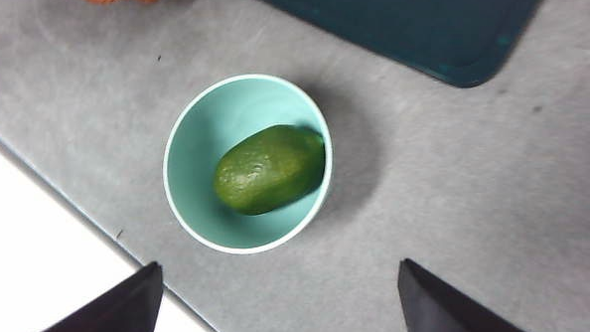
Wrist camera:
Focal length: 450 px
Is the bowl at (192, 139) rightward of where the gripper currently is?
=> No
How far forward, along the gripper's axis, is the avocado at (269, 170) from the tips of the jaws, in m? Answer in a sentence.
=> Ignoring sideways offset, the avocado at (269, 170) is ahead of the fingertips along the gripper's pointing direction by 0.167 meters.
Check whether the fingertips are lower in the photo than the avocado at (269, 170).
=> Yes.
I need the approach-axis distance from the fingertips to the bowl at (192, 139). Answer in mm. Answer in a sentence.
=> In the gripper's forward direction, the gap from the tips to the bowl at (192, 139) measures 207 millimeters.
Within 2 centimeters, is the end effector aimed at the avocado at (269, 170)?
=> No
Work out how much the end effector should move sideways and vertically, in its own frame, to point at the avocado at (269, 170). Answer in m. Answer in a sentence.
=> To center the avocado at (269, 170) on the tool axis, the gripper moves 0.007 meters left and 0.035 meters down.
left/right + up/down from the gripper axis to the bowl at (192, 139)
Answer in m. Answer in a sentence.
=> In the gripper frame, pointing the fingers straight at the bowl at (192, 139) calls for a shift of 0.064 meters left and 0.027 meters down.
